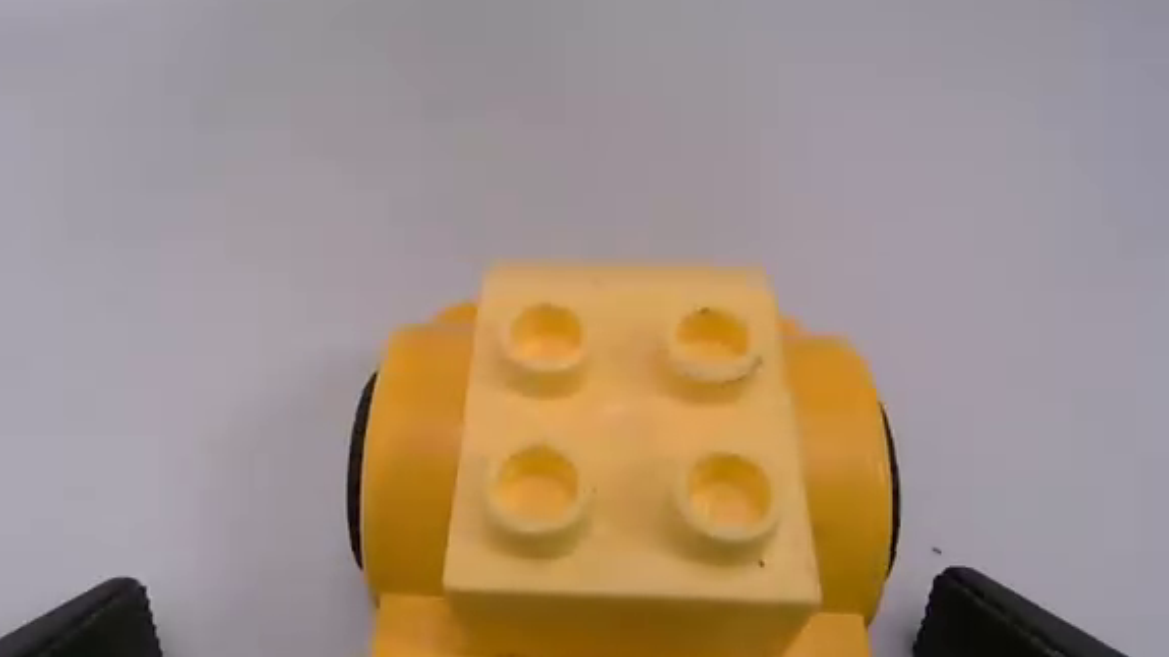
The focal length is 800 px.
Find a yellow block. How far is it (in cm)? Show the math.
Pixel: (633, 527)
Opposite edges: (459, 459), (799, 470)
Apparent size = sqrt((799 - 459)^2 + (470 - 459)^2) = 340 px
True size: about 3.3 cm
Depth = focal length * true size / apparent size = 800 * 3.3 / 340 = 7.8 cm
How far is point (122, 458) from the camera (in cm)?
12.2
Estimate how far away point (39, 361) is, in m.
0.13
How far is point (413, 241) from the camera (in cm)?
14.9
